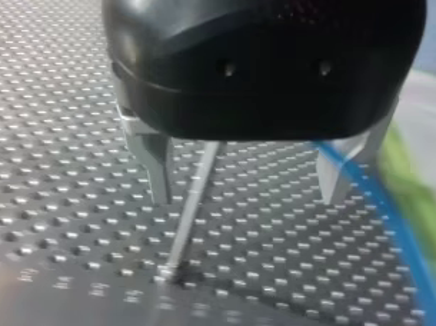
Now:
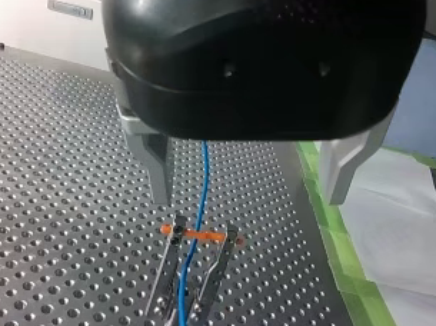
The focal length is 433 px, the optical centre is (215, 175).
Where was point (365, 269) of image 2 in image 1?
[419, 175]
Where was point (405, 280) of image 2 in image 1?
out of view
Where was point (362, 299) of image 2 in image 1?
[416, 199]
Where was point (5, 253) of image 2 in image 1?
[45, 122]
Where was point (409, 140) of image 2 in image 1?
out of view
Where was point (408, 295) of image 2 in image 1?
out of view
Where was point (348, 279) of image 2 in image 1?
[400, 181]
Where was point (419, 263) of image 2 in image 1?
out of view
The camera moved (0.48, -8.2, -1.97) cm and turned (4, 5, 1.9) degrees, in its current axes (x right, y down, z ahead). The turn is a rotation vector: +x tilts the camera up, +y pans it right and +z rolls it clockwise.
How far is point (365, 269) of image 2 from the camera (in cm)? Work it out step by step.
Same point in image 1: (419, 175)
Lens distortion: small
With the camera's turn undone = (419, 175) rotated by (-4, -5, -1.9) degrees = (375, 199)
Parallax in y = 199 - 269 = -70 px
Pixels from centre = 199 - 175 = 24 px
Depth = (focal length * move down - pixels from centre * move ahead) / parallax = (433 * (-8.2) - 24 * (-1.97)) / (-70) = (-3550.6 - (-47.28)) / (-70) = -3503.32 / (-70) = 50.0 cm
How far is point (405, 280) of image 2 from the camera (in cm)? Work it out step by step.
Same point in image 1: out of view, so can't triangulate
Depth by eye ~ 50.6 cm
